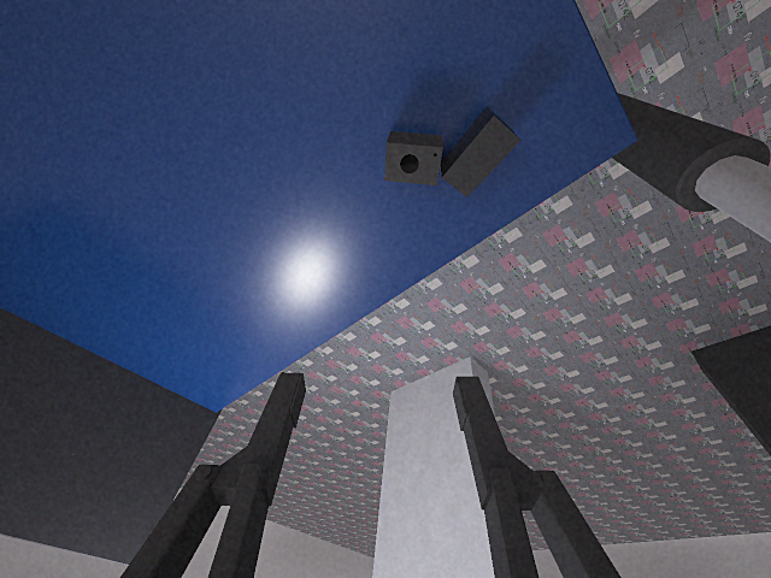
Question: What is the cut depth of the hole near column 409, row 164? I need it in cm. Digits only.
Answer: 3.6

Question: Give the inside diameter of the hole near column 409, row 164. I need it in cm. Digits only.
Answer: 2.2

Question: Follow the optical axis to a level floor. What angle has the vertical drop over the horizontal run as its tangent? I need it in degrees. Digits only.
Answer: 50

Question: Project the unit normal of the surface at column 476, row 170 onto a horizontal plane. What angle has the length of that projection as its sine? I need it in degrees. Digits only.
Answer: 0

